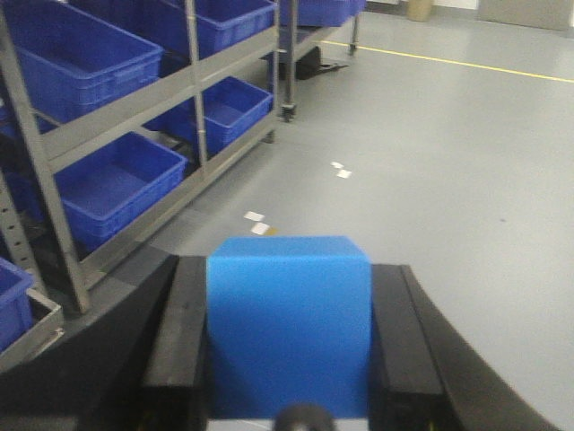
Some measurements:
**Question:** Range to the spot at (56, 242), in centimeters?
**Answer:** around 117.9 cm

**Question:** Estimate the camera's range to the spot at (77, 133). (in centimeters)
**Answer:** around 115.8 cm

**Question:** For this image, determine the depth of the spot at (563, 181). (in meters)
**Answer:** around 1.960 m

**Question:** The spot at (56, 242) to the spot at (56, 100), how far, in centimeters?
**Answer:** around 38.0 cm

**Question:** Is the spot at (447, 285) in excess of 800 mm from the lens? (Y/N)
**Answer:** Y

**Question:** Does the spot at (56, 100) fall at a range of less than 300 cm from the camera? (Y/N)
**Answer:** Y

